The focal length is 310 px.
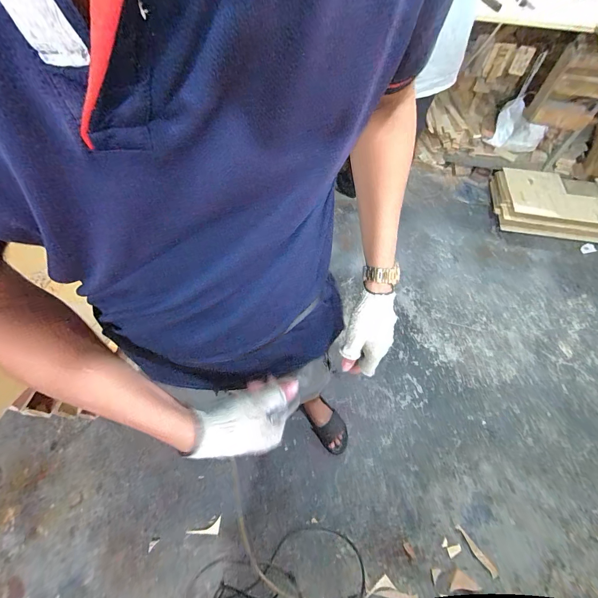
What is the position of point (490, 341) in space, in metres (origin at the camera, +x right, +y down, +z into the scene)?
(0.801, 0.179, 1.284)

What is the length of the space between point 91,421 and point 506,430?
1550mm

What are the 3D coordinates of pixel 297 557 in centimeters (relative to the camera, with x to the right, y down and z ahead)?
(-0.4, 82.2, 97.8)

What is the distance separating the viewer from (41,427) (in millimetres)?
1151

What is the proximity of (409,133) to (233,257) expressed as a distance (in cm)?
26.5

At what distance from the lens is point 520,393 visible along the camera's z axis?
1.179 meters

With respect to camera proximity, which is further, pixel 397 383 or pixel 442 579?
pixel 397 383

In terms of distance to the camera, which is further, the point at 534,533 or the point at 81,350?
the point at 534,533

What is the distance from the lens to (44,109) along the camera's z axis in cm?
13.4

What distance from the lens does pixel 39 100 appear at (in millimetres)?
132

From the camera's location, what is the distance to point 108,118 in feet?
0.434

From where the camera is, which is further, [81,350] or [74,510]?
[74,510]

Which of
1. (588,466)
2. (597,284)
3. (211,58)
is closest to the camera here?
(211,58)

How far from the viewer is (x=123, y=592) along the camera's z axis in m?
0.952

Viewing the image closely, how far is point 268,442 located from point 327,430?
84.2 centimetres

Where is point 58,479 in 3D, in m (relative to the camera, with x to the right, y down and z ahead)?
(-0.848, 0.637, 1.088)

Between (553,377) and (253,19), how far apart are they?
1.518m

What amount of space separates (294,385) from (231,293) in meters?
0.174

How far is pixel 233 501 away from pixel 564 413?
1.228m

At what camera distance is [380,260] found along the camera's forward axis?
16.17 inches

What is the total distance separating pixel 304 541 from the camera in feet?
3.290

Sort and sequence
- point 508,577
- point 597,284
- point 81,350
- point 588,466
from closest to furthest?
point 81,350 → point 508,577 → point 588,466 → point 597,284

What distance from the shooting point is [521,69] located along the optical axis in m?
1.309
